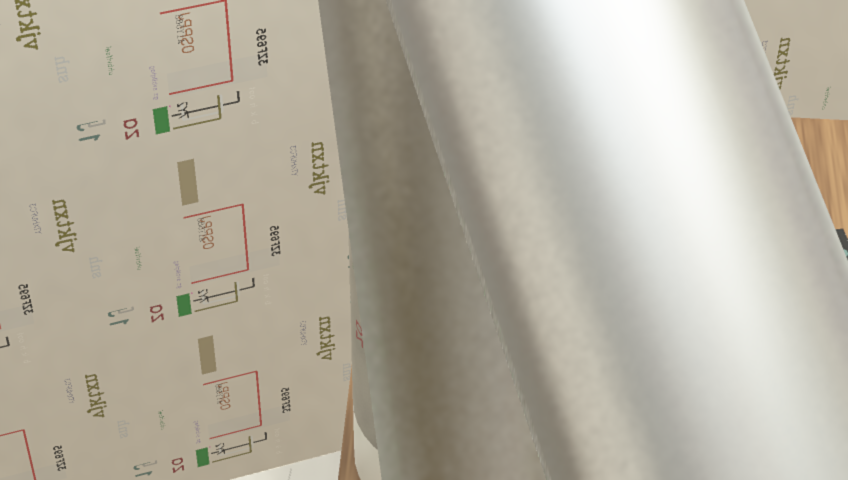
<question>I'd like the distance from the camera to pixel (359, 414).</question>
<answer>Estimated at 83.8 cm.</answer>
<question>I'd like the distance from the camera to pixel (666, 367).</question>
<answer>Estimated at 33.8 cm.</answer>
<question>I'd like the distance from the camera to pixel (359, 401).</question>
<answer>Estimated at 83.1 cm.</answer>
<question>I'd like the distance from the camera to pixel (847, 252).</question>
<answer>Estimated at 89.6 cm.</answer>
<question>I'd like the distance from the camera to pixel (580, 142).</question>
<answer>Estimated at 35.1 cm.</answer>
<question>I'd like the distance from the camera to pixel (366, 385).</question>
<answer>Estimated at 81.3 cm.</answer>
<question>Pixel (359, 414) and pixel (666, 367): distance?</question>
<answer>Roughly 50.9 cm.</answer>
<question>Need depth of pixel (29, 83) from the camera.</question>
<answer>I'd estimate 109.8 cm.</answer>
